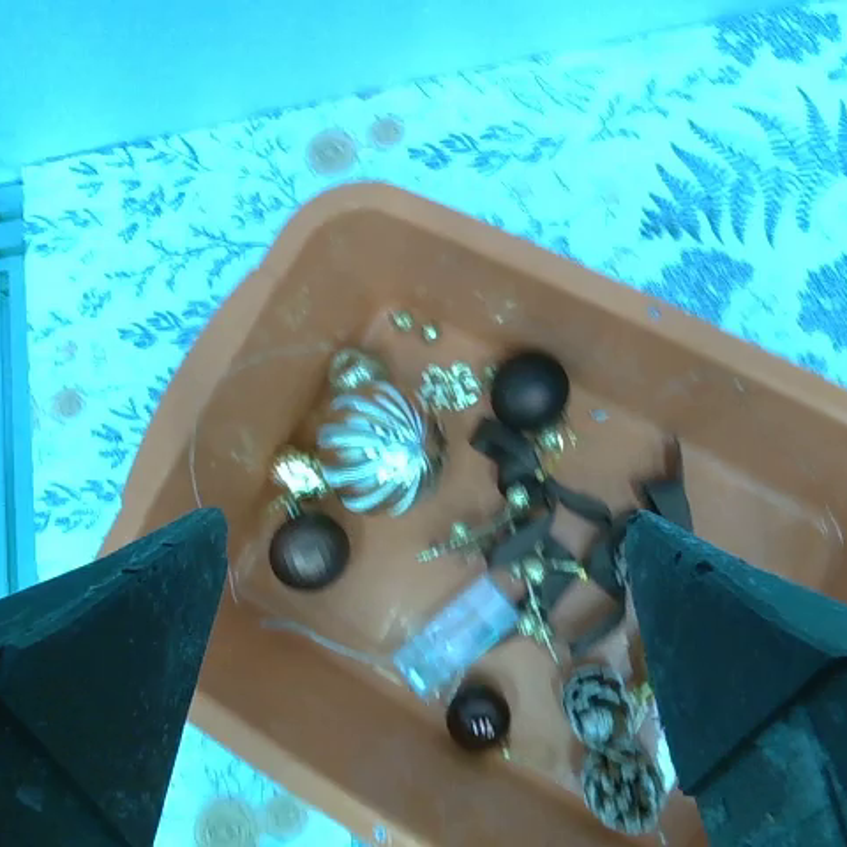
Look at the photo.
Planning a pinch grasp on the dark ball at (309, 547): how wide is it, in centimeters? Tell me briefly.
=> 5 cm
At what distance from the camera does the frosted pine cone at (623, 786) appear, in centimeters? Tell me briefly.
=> Close to 35 cm.
